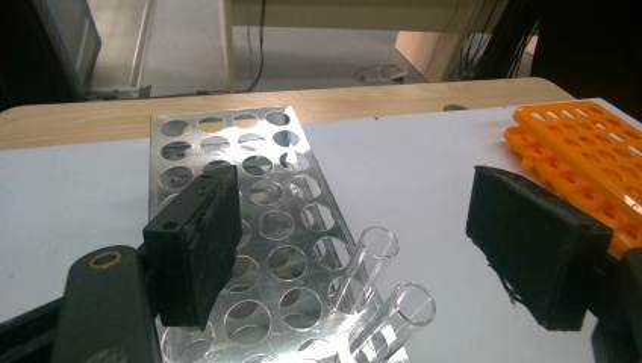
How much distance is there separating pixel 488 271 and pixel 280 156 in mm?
188

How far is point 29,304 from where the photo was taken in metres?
0.200

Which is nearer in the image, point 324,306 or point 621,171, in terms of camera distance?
point 324,306

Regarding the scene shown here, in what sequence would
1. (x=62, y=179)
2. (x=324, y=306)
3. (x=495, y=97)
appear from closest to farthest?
1. (x=324, y=306)
2. (x=62, y=179)
3. (x=495, y=97)

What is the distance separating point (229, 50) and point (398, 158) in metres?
1.369

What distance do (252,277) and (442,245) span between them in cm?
17.9

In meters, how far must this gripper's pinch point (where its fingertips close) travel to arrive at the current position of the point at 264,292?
0.070

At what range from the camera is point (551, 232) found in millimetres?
71

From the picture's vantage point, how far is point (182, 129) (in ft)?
0.724

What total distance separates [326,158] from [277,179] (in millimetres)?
135

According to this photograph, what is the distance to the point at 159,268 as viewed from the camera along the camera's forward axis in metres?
0.066

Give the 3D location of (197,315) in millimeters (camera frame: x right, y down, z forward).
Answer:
(-26, 28, 70)

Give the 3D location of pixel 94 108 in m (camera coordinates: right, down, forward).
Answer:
(-0.259, -0.084, 0.373)

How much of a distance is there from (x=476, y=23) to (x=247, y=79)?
3.758ft

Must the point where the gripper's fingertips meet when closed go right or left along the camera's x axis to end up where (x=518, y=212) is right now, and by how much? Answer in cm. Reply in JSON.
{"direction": "right", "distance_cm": 3.9}

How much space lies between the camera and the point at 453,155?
1.181ft

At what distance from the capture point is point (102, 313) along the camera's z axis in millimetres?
50

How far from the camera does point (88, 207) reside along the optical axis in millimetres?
254

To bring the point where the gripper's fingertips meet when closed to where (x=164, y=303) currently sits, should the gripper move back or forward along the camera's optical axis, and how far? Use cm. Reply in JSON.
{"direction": "back", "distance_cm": 4.3}

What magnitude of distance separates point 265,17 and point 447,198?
1.296 m

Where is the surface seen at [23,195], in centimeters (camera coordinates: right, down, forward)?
(-23.2, 1.1, 25.5)

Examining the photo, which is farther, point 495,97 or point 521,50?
point 521,50

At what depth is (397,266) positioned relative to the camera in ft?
0.826

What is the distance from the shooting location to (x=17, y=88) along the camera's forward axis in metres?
1.048

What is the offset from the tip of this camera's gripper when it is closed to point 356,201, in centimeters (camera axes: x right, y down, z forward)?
(2.2, 1.6, 18.2)

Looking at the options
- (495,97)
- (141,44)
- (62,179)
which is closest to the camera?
(62,179)
